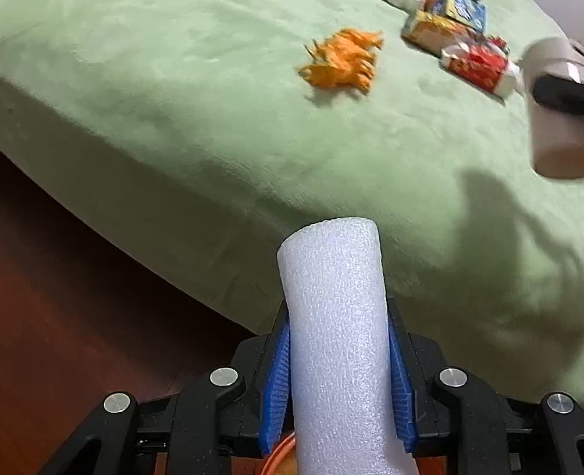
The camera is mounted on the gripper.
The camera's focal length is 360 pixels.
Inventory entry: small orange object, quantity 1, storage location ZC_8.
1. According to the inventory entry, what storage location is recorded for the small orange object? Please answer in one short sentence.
The recorded storage location is ZC_8.
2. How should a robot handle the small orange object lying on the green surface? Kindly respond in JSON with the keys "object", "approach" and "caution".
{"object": "small orange object", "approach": "Approach from above, close the gripper gently around its middle and lift it straight up.", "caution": "Its shape is irregular, so use light force and confirm that the grip is secure before moving."}
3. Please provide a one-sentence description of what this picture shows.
A gripper with a pale, rounded finger is seen in front of a green surface on which a small orange object and several colourful items lie, with a blurred pale object at the right edge and a dark reddish-brown area at the lower left.
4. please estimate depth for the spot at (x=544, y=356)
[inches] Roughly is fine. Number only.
9
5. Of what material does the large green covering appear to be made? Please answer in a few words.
It appears to be fabric.
